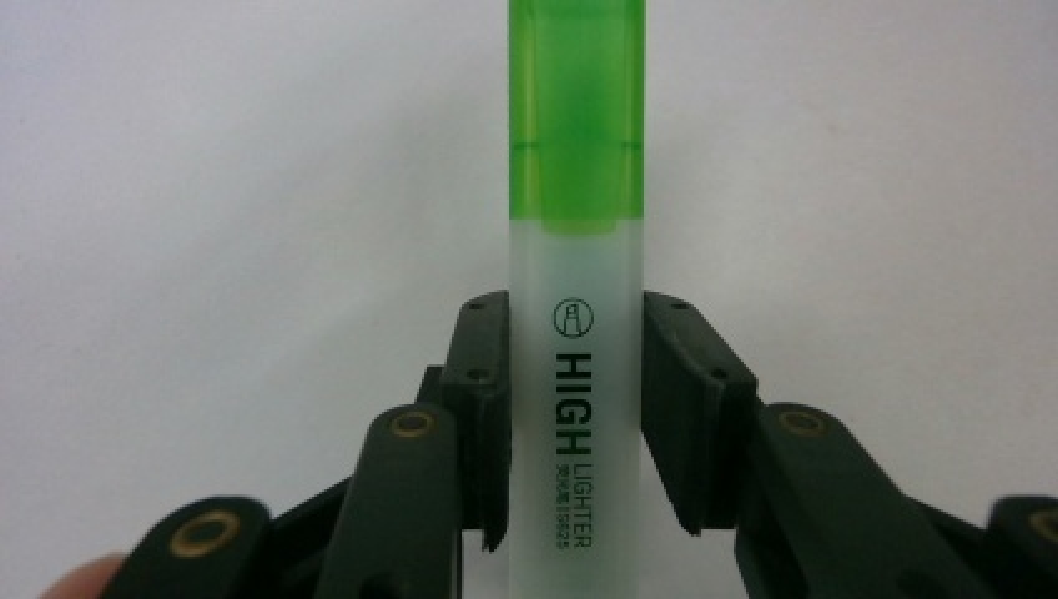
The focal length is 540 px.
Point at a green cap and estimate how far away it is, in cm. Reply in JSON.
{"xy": [575, 36], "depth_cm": 8.0}
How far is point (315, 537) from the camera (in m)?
0.07
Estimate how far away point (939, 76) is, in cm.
16.7
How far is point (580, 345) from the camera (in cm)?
8.6
